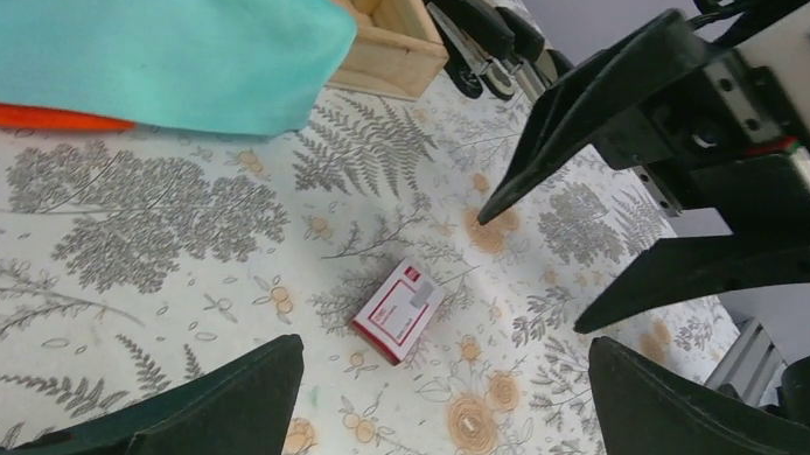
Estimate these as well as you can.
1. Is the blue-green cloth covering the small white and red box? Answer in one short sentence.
No, the box is uncovered on the patterned surface.
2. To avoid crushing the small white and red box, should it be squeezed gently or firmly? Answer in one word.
Gently
3. In this picture, how far from the camera is the small white-and-pink box @ (x=399, y=310), in cm?
31.7
4. Give your best guess for how wide the small white-and-pink box @ (x=399, y=310) is. Answer in cm.
3.9
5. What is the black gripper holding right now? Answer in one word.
Nothing
